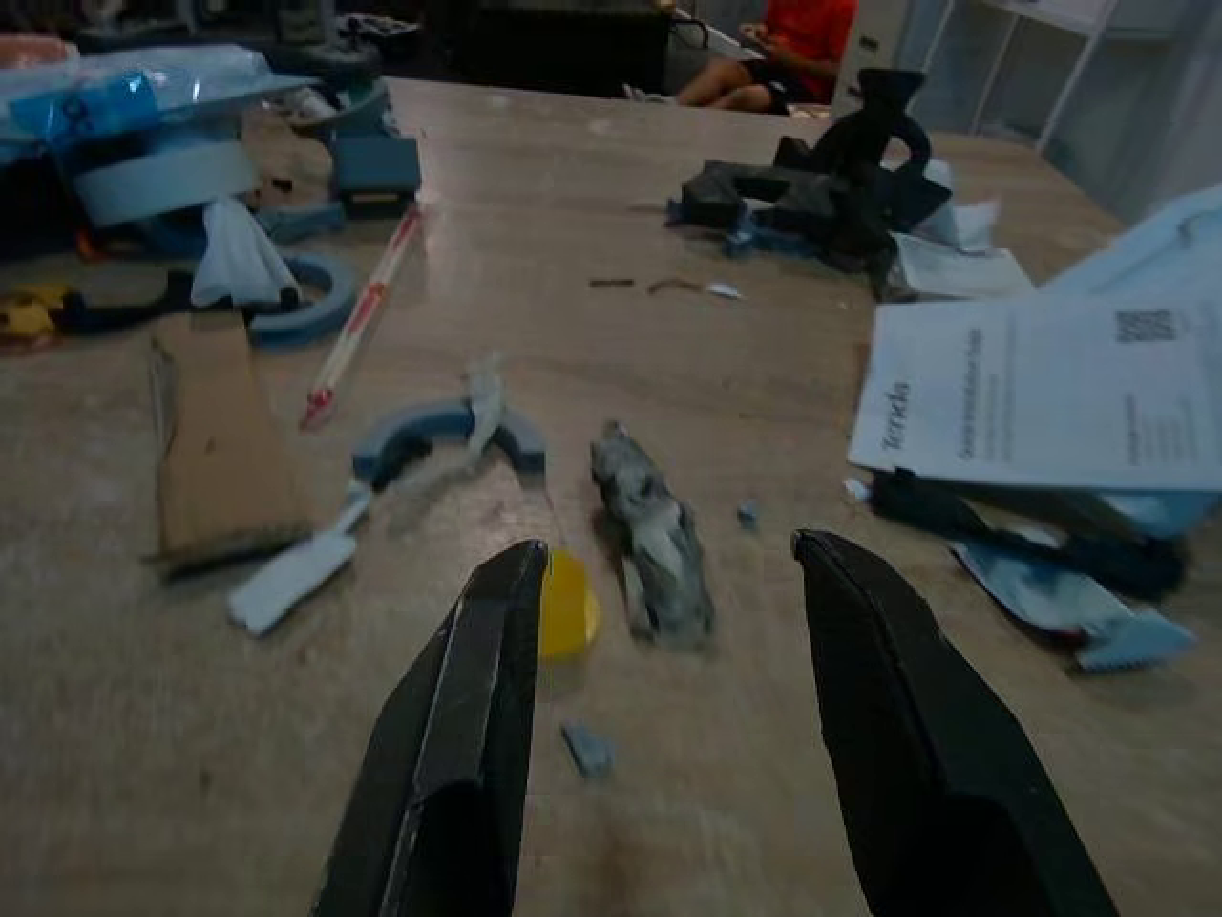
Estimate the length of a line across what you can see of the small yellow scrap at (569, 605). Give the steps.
Real span ≈ 3.0 cm
Opposite edges: (568, 660), (571, 555)
Span in the image = √((571 − 568)² + (660 − 555)²) = 105 px
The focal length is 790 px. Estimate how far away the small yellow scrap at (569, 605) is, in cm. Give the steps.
Distance from the camera = focal length × real span / span in the image = 790 × 3.0 / 105 = 22.6 cm
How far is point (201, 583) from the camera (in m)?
0.237
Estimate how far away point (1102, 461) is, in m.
0.277
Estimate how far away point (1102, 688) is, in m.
0.235
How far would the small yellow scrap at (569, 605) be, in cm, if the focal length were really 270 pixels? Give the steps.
Distance from the camera = focal length × real span / span in the image = 270 × 3.0 / 105 = 7.7 cm
